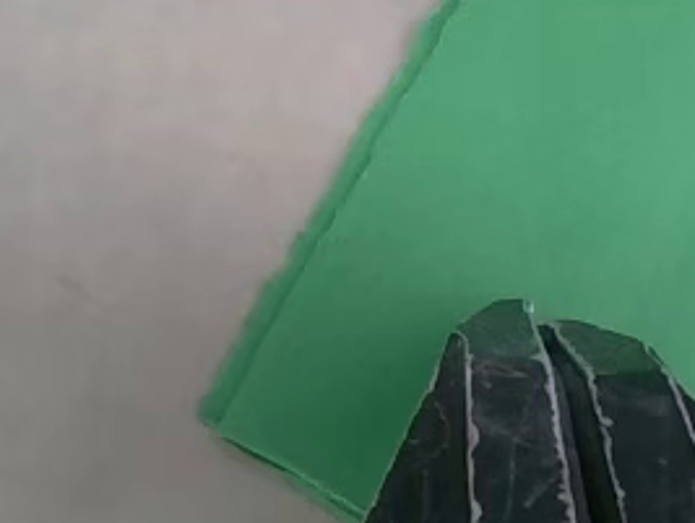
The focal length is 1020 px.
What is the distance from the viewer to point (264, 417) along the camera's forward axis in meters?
0.099

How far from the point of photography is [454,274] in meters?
0.106

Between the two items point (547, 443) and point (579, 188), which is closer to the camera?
point (547, 443)

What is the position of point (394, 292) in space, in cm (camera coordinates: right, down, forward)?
(0.5, 0.3, 10.5)

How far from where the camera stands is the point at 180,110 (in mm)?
106

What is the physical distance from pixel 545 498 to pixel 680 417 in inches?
0.50

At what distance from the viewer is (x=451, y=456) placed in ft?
0.228

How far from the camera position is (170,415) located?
9.8cm

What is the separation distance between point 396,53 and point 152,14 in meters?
0.026

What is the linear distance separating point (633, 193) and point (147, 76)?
0.179ft

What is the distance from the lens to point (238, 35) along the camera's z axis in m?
0.109

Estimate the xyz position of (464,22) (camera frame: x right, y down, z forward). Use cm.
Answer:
(1.3, -2.7, 11.5)

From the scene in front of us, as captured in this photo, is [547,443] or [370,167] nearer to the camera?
[547,443]

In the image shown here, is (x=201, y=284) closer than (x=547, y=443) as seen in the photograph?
No

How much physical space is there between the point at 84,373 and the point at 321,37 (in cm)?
4.2

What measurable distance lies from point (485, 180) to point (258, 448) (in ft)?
0.121

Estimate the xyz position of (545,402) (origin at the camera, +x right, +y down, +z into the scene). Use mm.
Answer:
(14, 10, 72)

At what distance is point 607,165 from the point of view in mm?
115

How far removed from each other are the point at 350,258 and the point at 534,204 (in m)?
0.021

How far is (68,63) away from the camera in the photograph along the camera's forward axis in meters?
0.106

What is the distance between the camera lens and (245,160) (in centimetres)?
10.6
